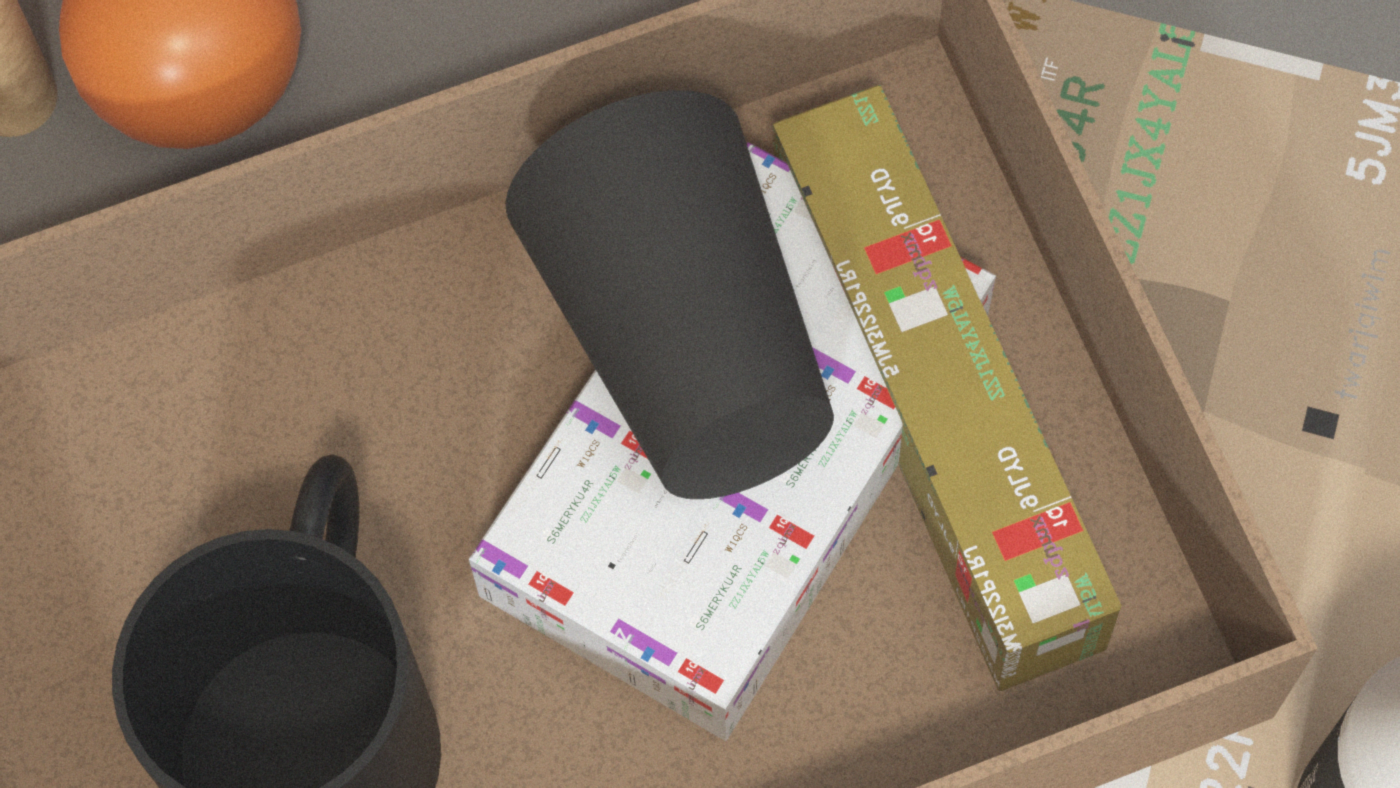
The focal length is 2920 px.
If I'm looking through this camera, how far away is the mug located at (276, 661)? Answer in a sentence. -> From the lens, the mug located at (276, 661) is about 0.903 m away.
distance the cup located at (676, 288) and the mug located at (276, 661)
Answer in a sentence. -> The distance separating the cup located at (676, 288) and the mug located at (276, 661) is roughly 0.177 m.
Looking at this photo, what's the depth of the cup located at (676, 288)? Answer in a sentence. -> Along the camera's viewing axis, the cup located at (676, 288) is 0.850 m out.
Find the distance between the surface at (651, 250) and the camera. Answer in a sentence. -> From the lens, the surface at (651, 250) is about 0.855 m away.
